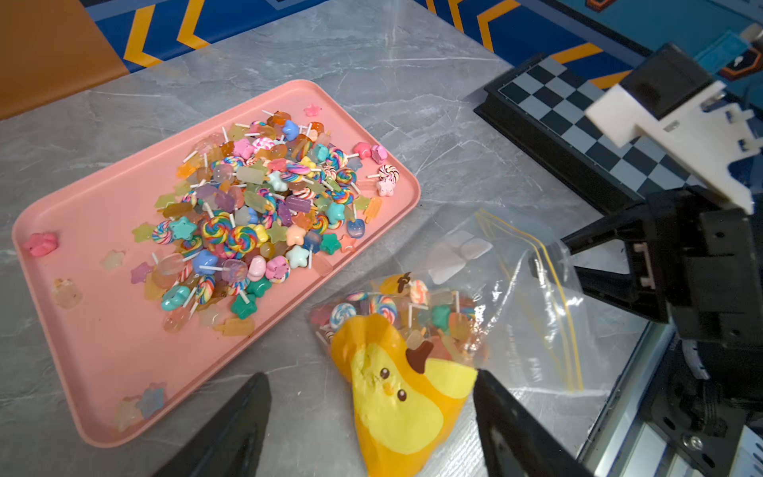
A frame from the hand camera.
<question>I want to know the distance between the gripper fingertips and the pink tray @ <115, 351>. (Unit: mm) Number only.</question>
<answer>273</answer>
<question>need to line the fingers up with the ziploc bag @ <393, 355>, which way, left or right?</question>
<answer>right</answer>
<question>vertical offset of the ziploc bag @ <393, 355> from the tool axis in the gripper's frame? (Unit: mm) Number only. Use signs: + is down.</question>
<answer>85</answer>
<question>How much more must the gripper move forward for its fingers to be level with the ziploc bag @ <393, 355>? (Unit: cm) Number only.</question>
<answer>8.4</answer>
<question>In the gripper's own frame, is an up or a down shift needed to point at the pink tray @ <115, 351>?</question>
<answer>down</answer>
